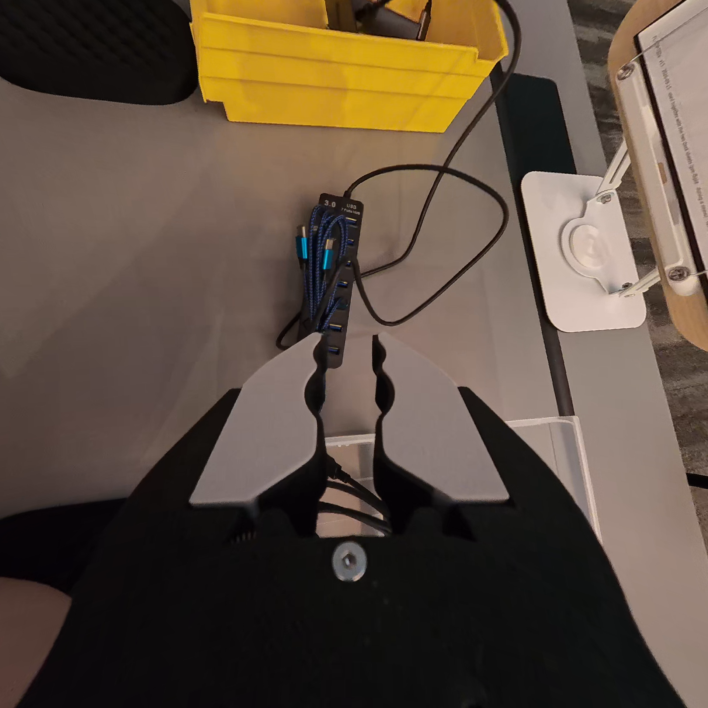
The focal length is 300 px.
Q: I'd like the distance from the camera to the spot at pixel x=194, y=448. In cm, please.
A: 7.5 cm.
Q: Estimate the camera's range to the spot at pixel x=692, y=290. In cm, please.
A: 24.2 cm.
Q: Which is the more faraway one, the spot at pixel x=604, y=521 or the spot at pixel x=187, y=411?
A: The spot at pixel x=604, y=521.
Q: At what distance from the camera does the spot at pixel x=485, y=218 appear? In cm, please.
A: 38.2 cm.
Q: does the camera sit more than 4 cm from the spot at pixel x=166, y=490
A: Yes.
